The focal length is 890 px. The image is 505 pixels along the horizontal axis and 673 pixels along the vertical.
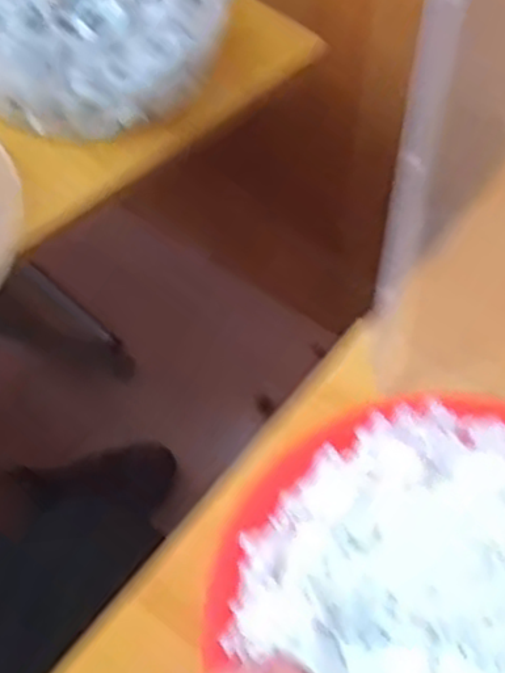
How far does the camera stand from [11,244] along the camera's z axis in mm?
545

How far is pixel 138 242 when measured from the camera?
1.214 metres

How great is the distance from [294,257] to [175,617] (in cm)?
89.6

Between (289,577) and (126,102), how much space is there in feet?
1.106

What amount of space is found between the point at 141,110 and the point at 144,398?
2.411 ft

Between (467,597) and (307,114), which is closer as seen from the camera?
(467,597)

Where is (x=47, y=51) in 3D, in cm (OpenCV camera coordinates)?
(-13.9, -19.3, 59.6)

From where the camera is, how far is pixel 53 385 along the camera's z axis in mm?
1231

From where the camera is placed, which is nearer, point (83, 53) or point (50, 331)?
point (83, 53)

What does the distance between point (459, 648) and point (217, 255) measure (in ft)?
3.047

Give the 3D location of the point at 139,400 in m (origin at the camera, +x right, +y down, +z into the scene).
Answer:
(-0.163, 0.092, 1.285)

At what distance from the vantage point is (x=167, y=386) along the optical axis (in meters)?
1.294

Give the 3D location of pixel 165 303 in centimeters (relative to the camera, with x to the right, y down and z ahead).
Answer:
(-12.3, -4.7, 126.3)

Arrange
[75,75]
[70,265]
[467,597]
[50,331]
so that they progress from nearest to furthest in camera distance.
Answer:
[467,597]
[75,75]
[50,331]
[70,265]

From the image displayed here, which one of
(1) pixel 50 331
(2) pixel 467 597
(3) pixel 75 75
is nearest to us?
(2) pixel 467 597

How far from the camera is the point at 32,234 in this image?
1.813 feet

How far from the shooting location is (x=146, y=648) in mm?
429

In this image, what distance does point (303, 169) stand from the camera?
1.250 m

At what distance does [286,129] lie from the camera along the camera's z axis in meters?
1.216

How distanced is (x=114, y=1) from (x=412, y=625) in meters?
0.456

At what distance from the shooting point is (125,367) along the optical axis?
3.490 feet

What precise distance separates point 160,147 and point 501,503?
1.105ft

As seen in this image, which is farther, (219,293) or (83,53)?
(219,293)
